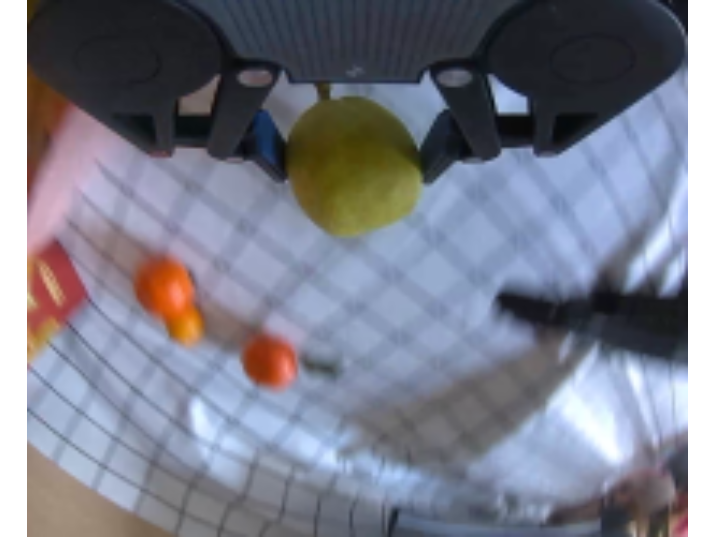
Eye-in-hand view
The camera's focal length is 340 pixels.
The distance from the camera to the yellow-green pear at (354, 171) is 11.1 cm.
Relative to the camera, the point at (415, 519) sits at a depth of 27.1 cm.
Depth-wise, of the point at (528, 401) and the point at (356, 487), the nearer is the point at (528, 401).
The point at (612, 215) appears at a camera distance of 19.5 cm.
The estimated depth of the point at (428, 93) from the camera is 16.7 cm.
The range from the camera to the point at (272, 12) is 3.9 cm.
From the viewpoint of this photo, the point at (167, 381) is 27.1 cm away.
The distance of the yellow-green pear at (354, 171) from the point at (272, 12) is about 7.3 cm.
